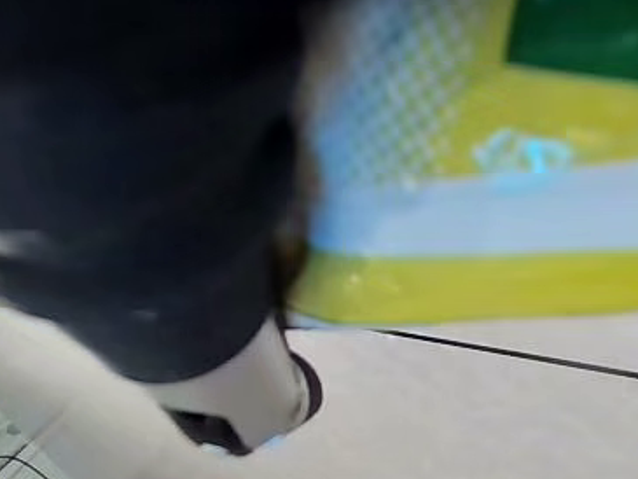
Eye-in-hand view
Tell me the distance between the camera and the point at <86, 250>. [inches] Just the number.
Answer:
2.9
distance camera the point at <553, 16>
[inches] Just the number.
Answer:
2.5
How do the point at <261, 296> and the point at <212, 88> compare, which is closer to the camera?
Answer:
point at <212, 88>
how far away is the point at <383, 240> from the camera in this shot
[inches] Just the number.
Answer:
3.3
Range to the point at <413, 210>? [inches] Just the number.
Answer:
3.2
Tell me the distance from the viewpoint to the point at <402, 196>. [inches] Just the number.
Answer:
3.1
